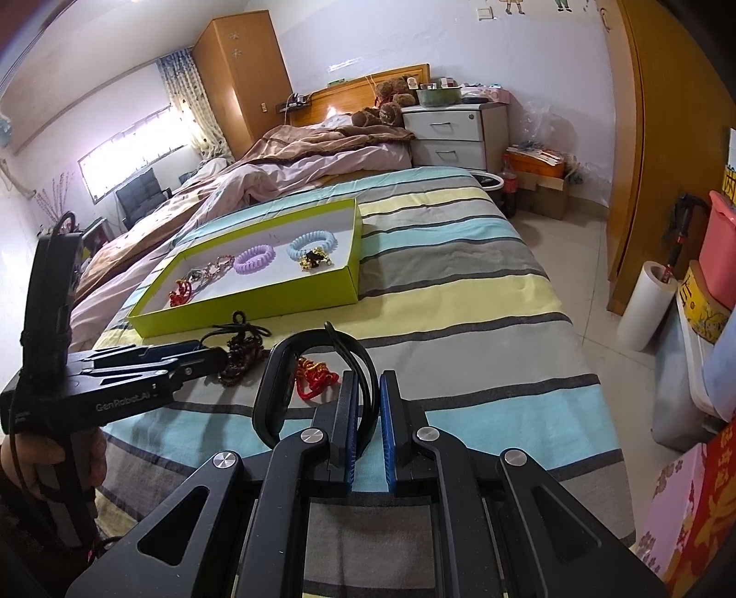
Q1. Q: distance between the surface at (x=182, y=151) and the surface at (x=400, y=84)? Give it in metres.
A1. 2.337 meters

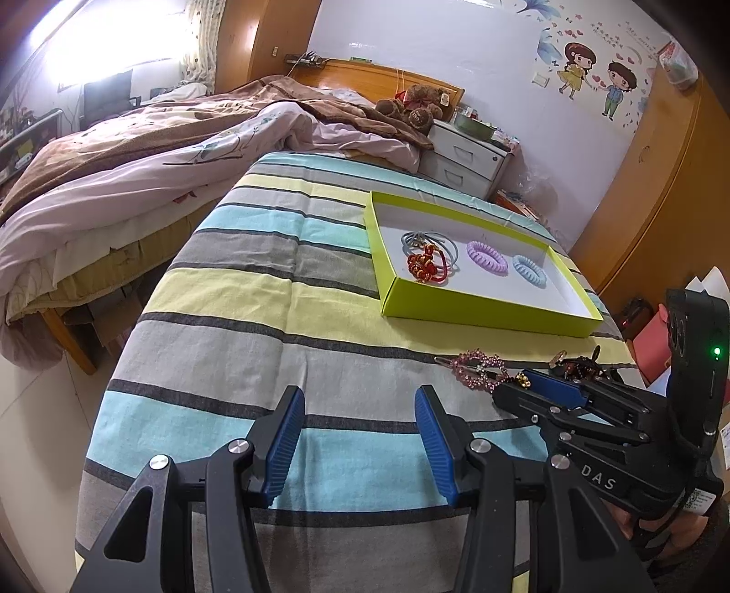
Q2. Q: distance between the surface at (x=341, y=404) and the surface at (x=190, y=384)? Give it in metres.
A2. 0.083 meters

